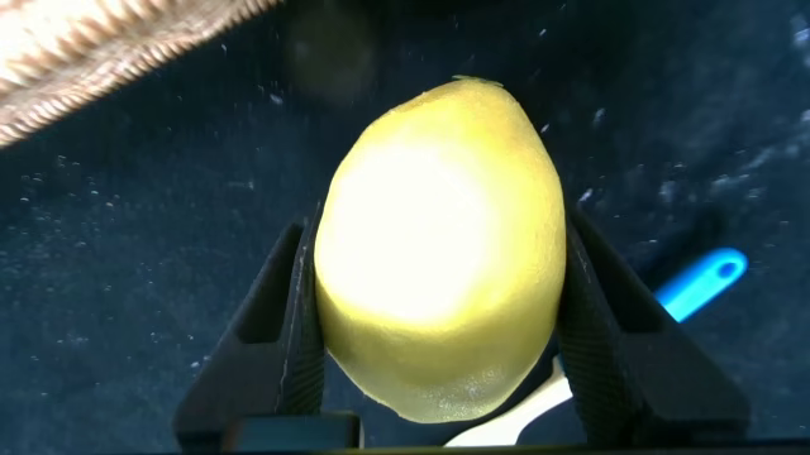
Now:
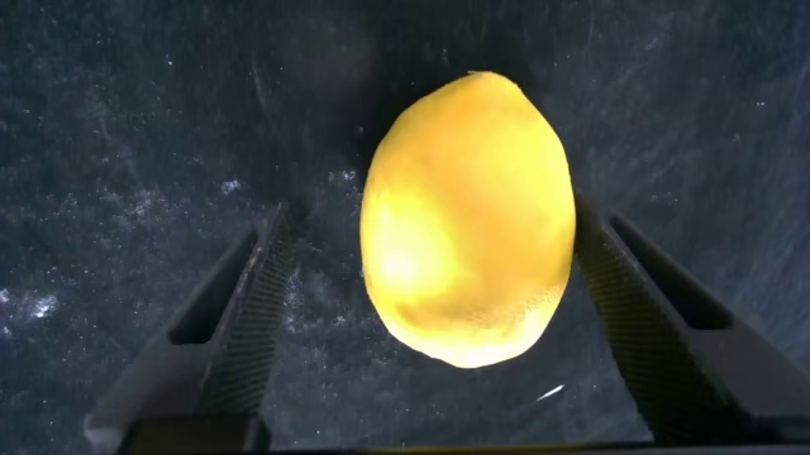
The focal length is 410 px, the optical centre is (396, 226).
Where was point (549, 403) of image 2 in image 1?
out of view
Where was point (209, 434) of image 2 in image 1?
on the gripper
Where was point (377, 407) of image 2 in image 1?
out of view
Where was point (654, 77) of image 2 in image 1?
out of view
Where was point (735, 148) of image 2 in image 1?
out of view
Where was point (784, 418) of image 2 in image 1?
on the gripper
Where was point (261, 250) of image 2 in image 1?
on the gripper
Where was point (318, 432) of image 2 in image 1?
out of view
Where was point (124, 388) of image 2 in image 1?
on the gripper
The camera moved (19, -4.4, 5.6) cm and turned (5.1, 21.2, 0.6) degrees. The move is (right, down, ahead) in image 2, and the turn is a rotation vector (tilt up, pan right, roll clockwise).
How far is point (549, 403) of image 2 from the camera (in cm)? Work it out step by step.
Same point in image 1: out of view, so can't triangulate
Estimated depth ≈ 23.4 cm
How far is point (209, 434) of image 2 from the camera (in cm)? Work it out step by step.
Same point in image 1: it moves with the camera, so can't triangulate
Estimated depth ≈ 6.2 cm
